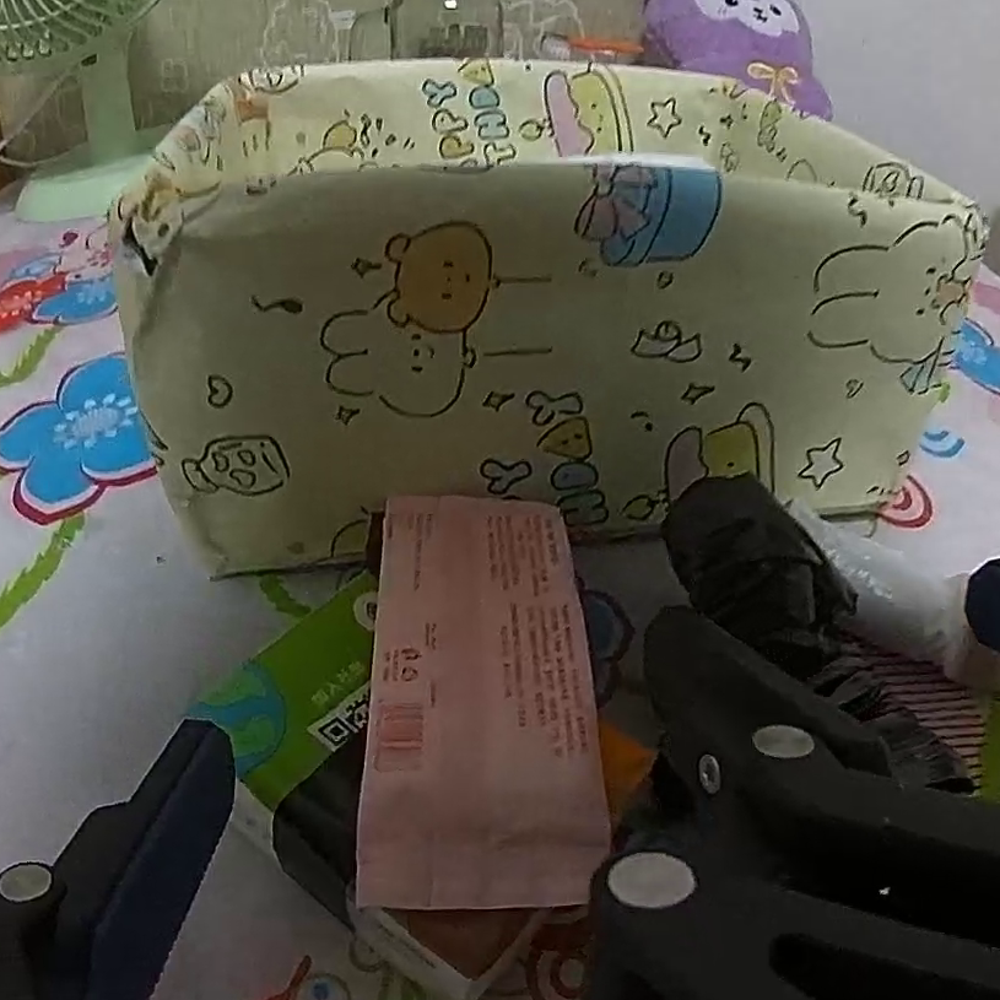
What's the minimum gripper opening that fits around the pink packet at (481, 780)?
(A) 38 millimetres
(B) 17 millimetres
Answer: (A)
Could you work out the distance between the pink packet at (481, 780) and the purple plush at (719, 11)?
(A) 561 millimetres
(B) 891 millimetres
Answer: (A)
